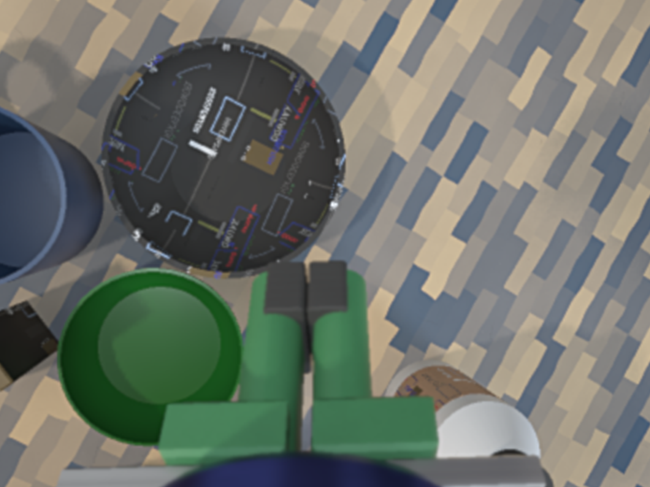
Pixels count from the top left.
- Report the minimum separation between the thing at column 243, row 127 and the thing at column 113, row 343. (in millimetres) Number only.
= 4
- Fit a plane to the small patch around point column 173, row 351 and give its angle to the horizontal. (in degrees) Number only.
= 0
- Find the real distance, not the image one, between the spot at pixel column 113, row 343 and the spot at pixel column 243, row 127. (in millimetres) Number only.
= 138
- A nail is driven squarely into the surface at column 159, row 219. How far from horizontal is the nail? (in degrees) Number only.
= 41
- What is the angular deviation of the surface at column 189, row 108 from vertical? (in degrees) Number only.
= 55
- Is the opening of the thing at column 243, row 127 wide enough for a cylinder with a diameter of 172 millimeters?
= Nope
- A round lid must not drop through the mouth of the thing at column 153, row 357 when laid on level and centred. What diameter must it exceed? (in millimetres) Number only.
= 88
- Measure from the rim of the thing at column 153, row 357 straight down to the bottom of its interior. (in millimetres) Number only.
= 29
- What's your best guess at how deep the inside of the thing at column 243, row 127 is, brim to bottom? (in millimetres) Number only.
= 37
